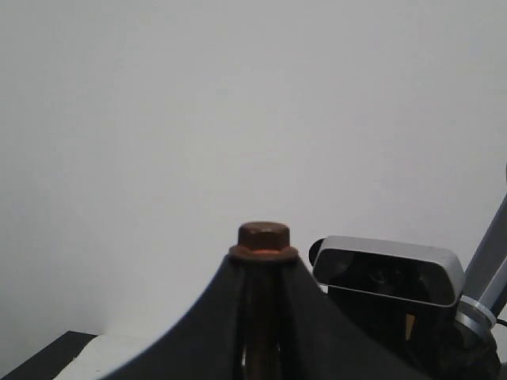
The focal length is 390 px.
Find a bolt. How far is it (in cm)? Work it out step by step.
Location: (263, 238)
Opposite edges: (238, 235), (289, 235)
Size in the image = 289 - 238 = 51 px
Real size: about 1.4 cm
Depth = focal length * real size / size in the image = 390 * 1.4 / 51 = 10.7 cm
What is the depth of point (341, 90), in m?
0.625
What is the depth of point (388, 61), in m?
0.601
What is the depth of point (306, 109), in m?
0.641
